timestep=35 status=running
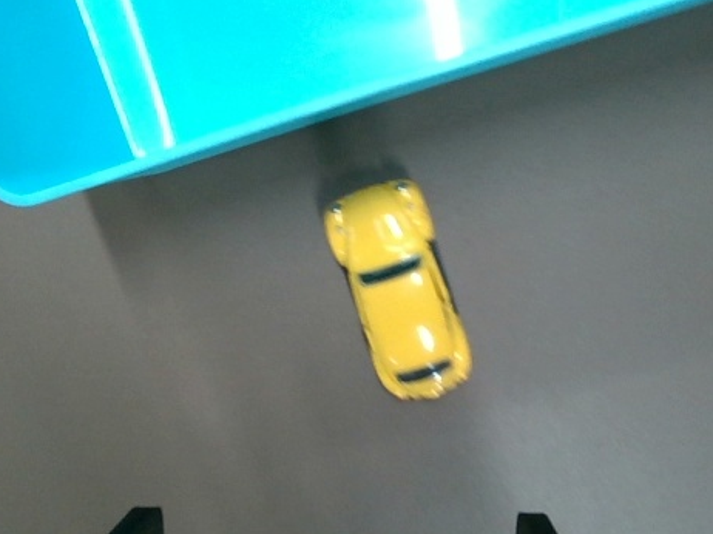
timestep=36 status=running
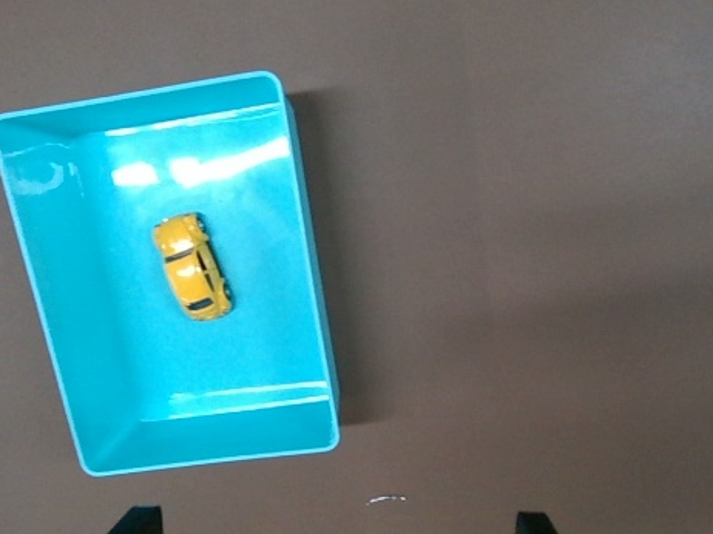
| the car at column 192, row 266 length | 10 cm |
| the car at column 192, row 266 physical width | 5 cm |
